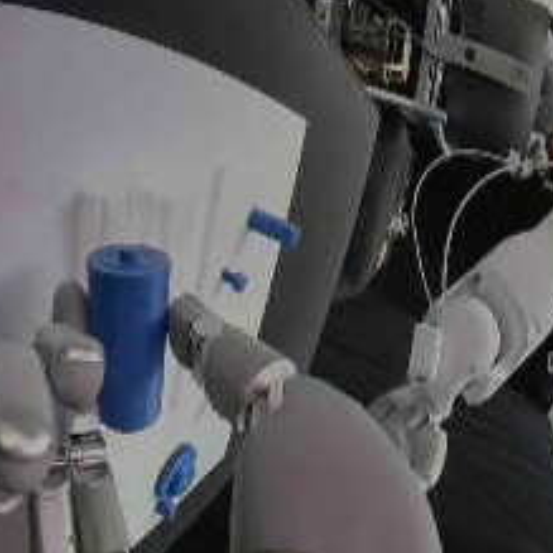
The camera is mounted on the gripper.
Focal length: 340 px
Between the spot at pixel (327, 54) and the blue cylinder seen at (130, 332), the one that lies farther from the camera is the spot at pixel (327, 54).
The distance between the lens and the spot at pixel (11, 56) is 9.5 cm.
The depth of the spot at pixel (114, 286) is 11.3 cm.
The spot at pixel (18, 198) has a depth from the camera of 11.2 cm.
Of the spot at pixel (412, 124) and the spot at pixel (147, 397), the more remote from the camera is the spot at pixel (412, 124).
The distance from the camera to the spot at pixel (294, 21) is 29.5 cm.
